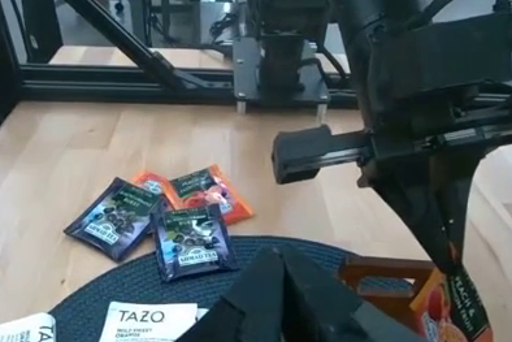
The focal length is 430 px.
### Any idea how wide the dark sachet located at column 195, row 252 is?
0.061 m

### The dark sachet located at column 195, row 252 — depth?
0.361 m

